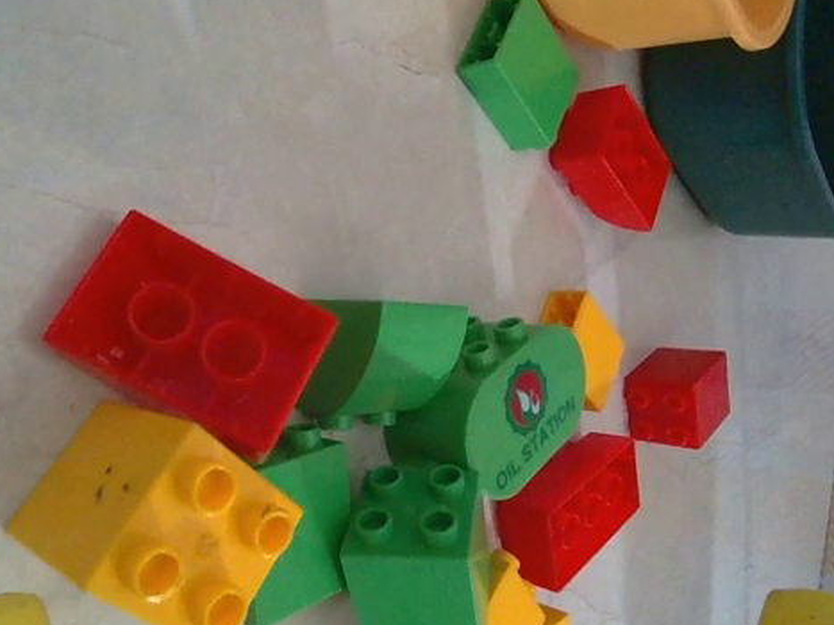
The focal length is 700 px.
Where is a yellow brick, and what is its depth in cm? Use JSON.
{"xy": [158, 522], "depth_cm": 11.6}
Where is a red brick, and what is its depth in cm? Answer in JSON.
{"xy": [188, 329], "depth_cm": 13.8}
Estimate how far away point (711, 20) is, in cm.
21.1
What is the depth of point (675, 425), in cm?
30.4
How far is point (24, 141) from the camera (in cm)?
13.2
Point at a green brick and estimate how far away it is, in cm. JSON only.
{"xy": [415, 559], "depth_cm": 16.3}
